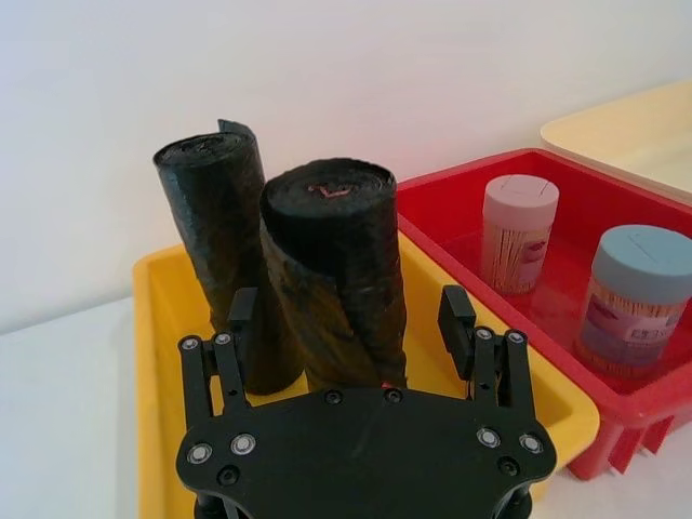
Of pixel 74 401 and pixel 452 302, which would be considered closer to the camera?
pixel 452 302

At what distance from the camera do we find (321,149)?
38.6 centimetres

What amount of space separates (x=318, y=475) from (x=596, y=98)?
59.7 centimetres

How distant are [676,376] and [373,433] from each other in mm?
186

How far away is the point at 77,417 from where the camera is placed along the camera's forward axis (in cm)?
28.1

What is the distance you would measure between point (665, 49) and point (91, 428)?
74.0cm

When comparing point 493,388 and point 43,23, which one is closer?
point 493,388

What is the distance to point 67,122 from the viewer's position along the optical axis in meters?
0.302

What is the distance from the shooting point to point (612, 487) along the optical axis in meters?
0.227

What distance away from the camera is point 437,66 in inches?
15.87

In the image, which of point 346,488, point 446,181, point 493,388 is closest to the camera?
point 346,488

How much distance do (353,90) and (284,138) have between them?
0.243 ft

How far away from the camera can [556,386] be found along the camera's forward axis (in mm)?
202

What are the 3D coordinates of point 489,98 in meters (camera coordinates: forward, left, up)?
(0.452, -0.154, 0.173)

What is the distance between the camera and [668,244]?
254 millimetres

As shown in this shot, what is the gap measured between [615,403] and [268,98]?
31.1 cm

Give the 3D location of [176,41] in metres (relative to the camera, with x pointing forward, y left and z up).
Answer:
(0.301, 0.120, 0.157)

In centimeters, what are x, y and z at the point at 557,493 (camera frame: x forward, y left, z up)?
(22.8, -11.5, -12.6)

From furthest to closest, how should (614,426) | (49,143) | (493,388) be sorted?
(49,143) > (614,426) > (493,388)

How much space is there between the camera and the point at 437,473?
0.100 metres

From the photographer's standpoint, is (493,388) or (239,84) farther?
(239,84)

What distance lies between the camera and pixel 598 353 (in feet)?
0.928
